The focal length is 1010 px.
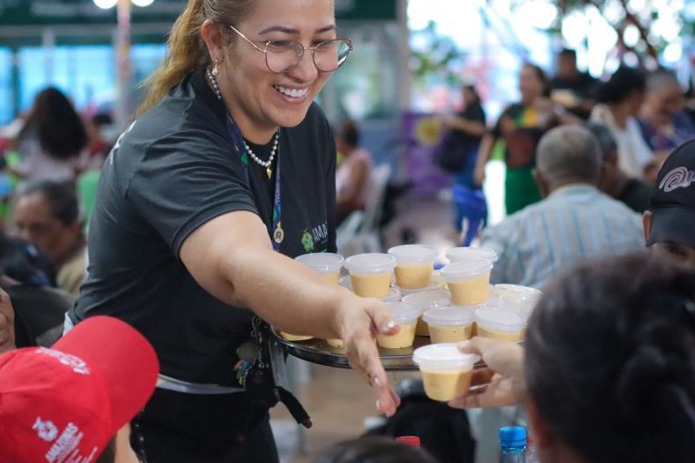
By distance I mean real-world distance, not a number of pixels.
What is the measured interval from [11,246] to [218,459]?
89.5 inches

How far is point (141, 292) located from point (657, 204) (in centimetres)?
110

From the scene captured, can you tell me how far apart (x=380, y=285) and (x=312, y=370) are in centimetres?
532

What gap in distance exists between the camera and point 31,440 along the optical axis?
1582mm

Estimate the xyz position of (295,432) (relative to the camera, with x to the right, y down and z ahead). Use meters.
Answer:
(-0.29, 1.12, 5.68)

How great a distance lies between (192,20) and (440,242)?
32.1 feet

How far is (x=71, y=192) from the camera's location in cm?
509

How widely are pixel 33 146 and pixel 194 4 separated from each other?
213 inches

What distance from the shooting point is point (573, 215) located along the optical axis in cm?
416

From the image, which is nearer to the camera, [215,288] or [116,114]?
[215,288]

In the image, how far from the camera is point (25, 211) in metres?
4.90

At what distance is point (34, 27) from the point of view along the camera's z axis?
15111mm

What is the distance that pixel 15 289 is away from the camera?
3611 mm

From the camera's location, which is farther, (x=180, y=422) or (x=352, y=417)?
(x=352, y=417)

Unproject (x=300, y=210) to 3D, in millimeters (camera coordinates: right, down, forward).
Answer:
(-108, -48, 2355)

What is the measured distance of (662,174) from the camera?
84.4 inches

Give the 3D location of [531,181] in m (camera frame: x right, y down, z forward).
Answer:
(1.08, -0.29, 5.94)

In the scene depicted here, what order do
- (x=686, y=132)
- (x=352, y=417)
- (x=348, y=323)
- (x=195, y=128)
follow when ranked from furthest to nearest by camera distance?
(x=686, y=132)
(x=352, y=417)
(x=195, y=128)
(x=348, y=323)

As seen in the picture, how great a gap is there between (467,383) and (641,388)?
2.16 ft

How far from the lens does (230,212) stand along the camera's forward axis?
1866 mm

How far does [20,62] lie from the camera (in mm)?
15506

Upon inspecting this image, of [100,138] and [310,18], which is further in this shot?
[100,138]

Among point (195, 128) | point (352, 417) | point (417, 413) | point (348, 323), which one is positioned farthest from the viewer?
point (352, 417)
